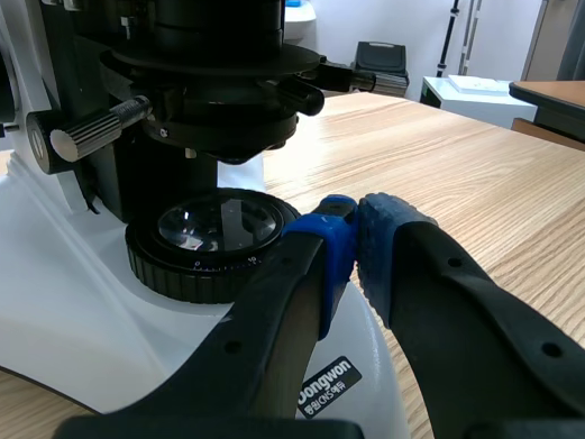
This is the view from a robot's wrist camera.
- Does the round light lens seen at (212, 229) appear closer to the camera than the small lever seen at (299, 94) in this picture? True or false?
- false
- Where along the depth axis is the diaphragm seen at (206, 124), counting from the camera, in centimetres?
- 13 centimetres
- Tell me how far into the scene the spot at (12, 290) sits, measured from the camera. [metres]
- 0.17 metres
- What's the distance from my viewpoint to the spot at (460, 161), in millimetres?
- 485 millimetres
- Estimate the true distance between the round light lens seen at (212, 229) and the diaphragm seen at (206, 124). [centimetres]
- 4 centimetres
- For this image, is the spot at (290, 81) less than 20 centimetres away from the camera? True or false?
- true
